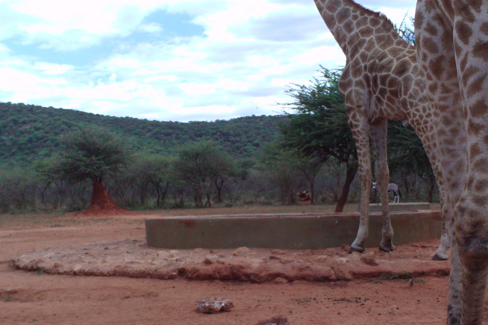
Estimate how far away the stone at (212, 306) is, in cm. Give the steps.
Endpoints: (195, 305), (233, 305)
Actual size ≈ 30.0 cm
Size in pixels = 233 − 195 = 38 px
Focal length ≈ 490 px
Distance from the camera = focal length × actual size / size in pixels = 490 × 30.0 / 38 = 386.8 cm
